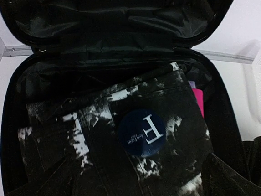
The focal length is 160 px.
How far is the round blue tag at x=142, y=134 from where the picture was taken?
18.9 centimetres
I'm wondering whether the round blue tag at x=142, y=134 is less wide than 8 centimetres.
yes
